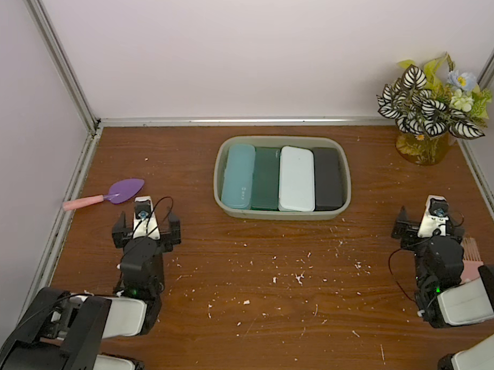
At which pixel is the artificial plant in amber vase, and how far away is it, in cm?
(430, 104), 88.8 cm
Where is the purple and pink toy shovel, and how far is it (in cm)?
(123, 189), 107.8 cm
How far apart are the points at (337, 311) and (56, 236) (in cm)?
75.4
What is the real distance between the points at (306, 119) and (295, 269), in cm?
53.7
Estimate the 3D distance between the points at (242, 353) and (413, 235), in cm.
44.0
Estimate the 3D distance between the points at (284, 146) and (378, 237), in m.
0.344
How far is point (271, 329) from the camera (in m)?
0.836
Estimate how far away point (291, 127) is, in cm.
123.8
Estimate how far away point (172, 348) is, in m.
0.826
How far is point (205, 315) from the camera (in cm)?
85.7
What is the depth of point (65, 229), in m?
1.024
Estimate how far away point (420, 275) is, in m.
0.760
